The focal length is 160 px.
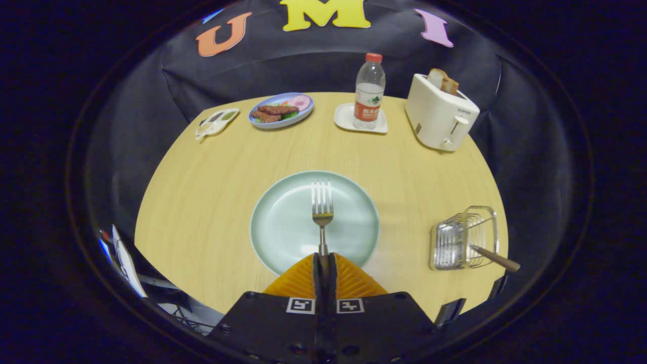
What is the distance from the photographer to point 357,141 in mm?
370

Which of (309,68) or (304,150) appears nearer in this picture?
(304,150)

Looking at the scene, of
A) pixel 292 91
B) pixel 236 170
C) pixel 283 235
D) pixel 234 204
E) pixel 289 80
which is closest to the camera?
pixel 283 235

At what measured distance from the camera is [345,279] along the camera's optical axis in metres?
0.091

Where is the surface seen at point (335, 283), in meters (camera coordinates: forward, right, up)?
(0.084, 0.004, -0.071)

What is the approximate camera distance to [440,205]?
26.5 cm

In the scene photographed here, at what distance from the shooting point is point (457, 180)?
295 mm

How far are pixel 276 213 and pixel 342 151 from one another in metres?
0.202

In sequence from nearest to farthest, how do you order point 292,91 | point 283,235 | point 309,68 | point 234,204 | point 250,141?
1. point 283,235
2. point 234,204
3. point 250,141
4. point 309,68
5. point 292,91

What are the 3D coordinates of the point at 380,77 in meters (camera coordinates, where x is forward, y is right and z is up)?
(0.243, 0.105, 0.249)

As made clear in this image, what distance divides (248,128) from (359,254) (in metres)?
0.473

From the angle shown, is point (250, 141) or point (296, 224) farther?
point (250, 141)

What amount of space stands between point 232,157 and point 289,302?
40.0 centimetres

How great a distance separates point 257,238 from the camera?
0.229m

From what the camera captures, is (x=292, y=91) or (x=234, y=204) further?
(x=292, y=91)

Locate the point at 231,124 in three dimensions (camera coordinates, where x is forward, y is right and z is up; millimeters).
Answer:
(450, -332, 238)

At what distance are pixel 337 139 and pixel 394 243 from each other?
0.944ft

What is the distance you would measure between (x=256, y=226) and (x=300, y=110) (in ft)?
1.279

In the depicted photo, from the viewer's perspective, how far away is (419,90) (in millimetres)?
296

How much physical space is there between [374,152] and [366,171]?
6.4cm

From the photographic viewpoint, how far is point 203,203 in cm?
28.3

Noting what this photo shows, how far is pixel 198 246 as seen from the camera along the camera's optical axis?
0.226 m

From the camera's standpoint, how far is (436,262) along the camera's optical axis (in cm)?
18.9
